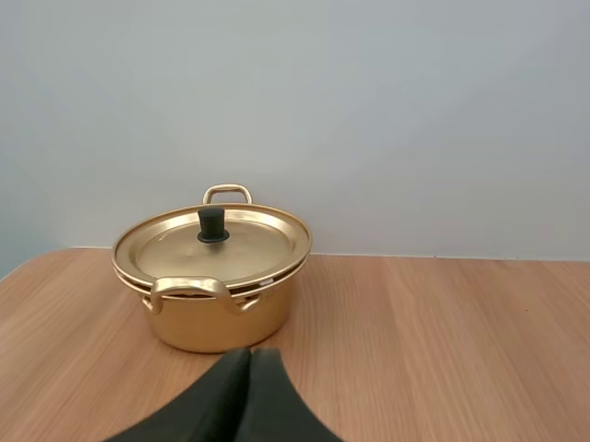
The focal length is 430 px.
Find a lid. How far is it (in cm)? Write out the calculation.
Pixel: (239, 243)
Edge pixels: (125, 233), (311, 239)
Size in pixels = sqrt((311 - 125)**2 + (239 - 233)**2) = 186 px
True size ~ 16.4 cm
Depth = focal length * true size / size in pixels = 430 * 16.4 / 186 = 37.9 cm
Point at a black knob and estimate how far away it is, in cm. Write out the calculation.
Pixel: (212, 229)
Edge pixels: (213, 207), (213, 242)
Size in pixels = 242 - 207 = 35 px
True size ~ 3.0 cm
Depth = focal length * true size / size in pixels = 430 * 3.0 / 35 = 36.9 cm
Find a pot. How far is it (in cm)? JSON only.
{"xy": [210, 270], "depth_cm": 32.2}
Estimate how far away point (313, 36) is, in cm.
39.4
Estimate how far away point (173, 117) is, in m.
0.440
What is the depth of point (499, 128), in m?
0.427
